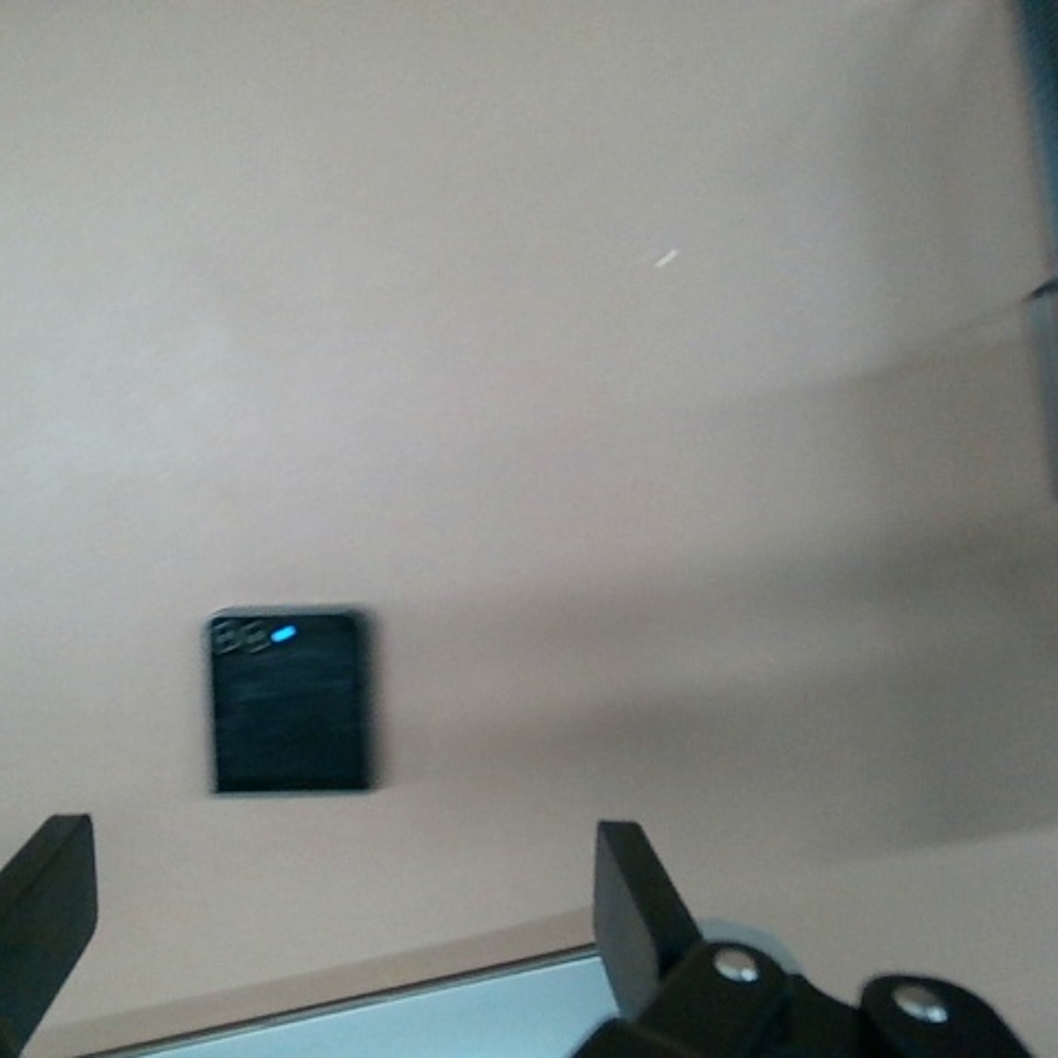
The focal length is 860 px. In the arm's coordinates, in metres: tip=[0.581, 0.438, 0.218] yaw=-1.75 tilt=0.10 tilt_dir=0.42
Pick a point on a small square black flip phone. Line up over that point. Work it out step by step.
Small square black flip phone: at (292, 704)
Spot straight below the gripper: (407, 647)
Gap right in the picture ≈ -0.051 m
Gap up in the picture ≈ -0.025 m
Picture right, in the arm's axes = (cos(yaw), sin(yaw)) = (cos(-1.75), sin(-1.75)) = (-0.178, -0.984)
Picture up, in the arm's axes = (-sin(yaw), cos(yaw)) = (0.984, -0.178)
Move = gap right × picture right + gap up × picture up = -0.051 × (-0.178, -0.984) + (-0.025) × (0.984, -0.178) = (-0.016, 0.055) m
Target = tip + move = (0.581, 0.438) + (-0.016, 0.055) = (0.565, 0.493) m
Length of the move = √((-0.016)² + 0.055²) = 0.057 m
Lined up before the move (within 0.02 m)? 0.057 ≥ 0.02, so no
